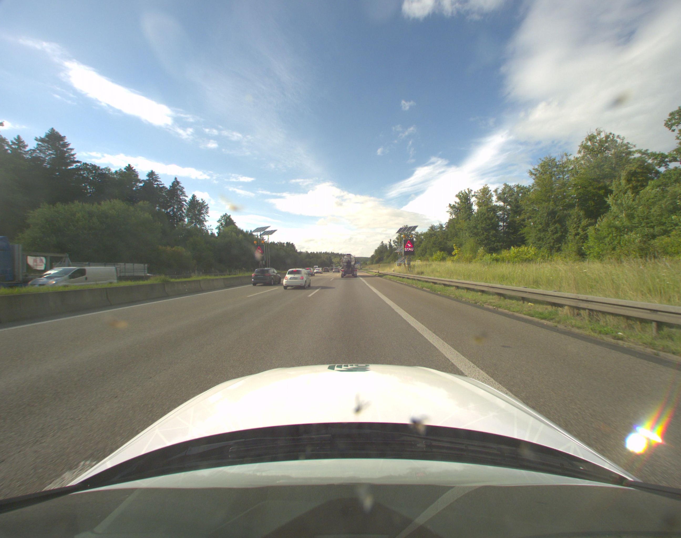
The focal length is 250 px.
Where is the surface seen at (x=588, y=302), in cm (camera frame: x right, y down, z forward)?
(573, 82, 600)

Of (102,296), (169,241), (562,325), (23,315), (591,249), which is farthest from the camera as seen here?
(169,241)

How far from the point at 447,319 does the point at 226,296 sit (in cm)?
1215

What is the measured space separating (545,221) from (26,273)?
2658 inches

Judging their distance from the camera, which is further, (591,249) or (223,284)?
(591,249)

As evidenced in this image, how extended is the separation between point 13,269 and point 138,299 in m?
12.7

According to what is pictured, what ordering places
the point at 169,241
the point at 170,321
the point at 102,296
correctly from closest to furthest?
the point at 170,321, the point at 102,296, the point at 169,241

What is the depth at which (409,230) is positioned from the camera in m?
33.2

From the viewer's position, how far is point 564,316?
257 inches

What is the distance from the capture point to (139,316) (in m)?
8.52

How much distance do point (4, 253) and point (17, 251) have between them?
0.66 m

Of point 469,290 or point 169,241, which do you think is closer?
point 469,290

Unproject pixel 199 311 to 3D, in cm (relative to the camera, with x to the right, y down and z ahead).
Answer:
(-537, 159, 937)

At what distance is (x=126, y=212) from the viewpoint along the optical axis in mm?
37576

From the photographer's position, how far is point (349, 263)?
38.7m

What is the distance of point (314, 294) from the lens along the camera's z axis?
577 inches

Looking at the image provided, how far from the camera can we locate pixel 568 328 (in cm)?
601

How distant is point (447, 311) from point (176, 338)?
7.67m

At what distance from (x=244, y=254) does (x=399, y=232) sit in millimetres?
56680

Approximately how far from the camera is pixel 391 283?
22.7 meters

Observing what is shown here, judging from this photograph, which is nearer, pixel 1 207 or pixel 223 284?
pixel 223 284

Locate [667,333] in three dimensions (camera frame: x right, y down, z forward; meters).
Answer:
(5.82, 1.18, 4.60)

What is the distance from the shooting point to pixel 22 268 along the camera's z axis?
17.5 m
